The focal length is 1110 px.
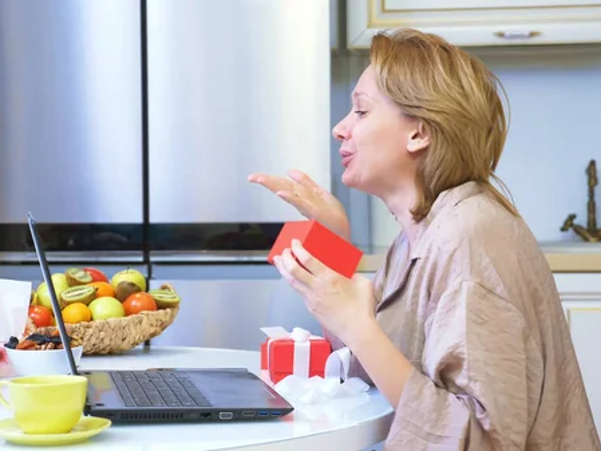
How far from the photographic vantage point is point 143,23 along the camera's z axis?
10.0ft

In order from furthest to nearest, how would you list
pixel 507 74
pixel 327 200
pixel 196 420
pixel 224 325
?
1. pixel 507 74
2. pixel 224 325
3. pixel 327 200
4. pixel 196 420

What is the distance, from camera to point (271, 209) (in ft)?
9.98

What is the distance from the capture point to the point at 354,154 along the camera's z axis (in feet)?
5.49

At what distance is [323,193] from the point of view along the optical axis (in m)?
2.03

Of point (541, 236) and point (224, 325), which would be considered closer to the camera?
point (224, 325)

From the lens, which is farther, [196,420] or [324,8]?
[324,8]

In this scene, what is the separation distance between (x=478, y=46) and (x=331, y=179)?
1.96ft

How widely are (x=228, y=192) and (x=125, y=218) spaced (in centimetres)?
30

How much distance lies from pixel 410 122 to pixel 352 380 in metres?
0.38

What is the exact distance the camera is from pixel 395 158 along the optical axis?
164 cm

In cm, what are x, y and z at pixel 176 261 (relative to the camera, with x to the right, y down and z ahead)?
(-34, 10, 308)

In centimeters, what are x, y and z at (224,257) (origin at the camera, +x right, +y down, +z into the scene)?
(-21, 9, 306)

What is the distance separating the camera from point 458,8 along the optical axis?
3165 mm

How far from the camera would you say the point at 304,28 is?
9.86 ft

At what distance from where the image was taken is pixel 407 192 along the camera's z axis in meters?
1.67

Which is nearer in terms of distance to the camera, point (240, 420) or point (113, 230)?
point (240, 420)

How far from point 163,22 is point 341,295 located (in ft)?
5.93

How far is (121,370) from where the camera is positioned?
166cm

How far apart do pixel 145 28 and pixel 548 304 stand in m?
1.89

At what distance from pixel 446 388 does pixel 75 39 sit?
2.02 meters

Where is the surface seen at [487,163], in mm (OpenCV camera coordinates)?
(271, -89, 1598)

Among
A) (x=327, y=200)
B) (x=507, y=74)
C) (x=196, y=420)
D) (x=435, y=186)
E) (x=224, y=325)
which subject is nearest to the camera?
(x=196, y=420)
